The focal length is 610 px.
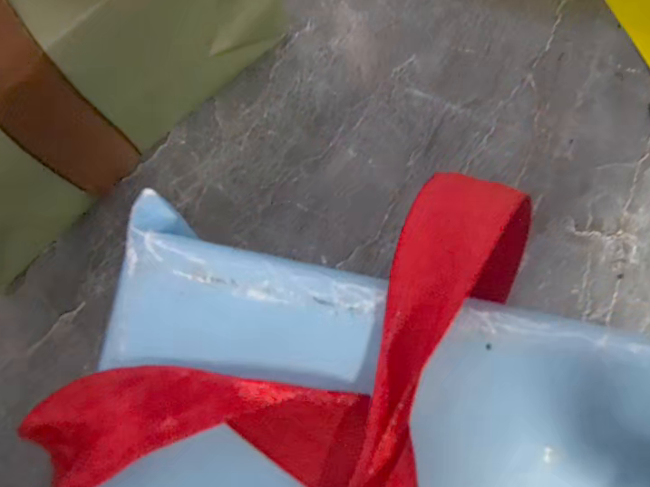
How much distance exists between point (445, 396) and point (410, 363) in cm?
1.2

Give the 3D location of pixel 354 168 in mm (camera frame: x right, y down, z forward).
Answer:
(10, -21, 199)

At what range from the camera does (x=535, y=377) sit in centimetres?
10.5

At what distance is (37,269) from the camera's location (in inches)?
8.00

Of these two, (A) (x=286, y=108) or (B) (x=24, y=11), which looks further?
(A) (x=286, y=108)

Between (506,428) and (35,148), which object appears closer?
(506,428)

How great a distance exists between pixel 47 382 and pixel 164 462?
10.3 centimetres

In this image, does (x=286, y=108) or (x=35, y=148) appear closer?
(x=35, y=148)

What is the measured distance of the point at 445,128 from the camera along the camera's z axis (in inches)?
7.83

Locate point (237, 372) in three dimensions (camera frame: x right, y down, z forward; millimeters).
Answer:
(-16, 23, 113)

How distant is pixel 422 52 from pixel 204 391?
0.450 ft

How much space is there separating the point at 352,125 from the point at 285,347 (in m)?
0.105

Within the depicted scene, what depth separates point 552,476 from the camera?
0.100m

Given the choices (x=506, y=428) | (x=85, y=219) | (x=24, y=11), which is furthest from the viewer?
(x=85, y=219)

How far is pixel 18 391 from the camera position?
195mm

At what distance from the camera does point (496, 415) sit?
0.104m

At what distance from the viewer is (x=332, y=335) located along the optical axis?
0.113m

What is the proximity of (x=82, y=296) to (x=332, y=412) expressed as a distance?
0.123 meters

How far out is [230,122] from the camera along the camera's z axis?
0.681 ft

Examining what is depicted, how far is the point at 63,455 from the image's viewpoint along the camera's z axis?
11.3 centimetres

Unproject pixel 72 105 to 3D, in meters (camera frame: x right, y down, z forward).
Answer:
(-0.063, -0.031, 0.161)

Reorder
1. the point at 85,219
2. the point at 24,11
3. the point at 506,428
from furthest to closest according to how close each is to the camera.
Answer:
the point at 85,219 > the point at 24,11 > the point at 506,428

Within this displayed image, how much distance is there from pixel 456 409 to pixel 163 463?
0.177 ft
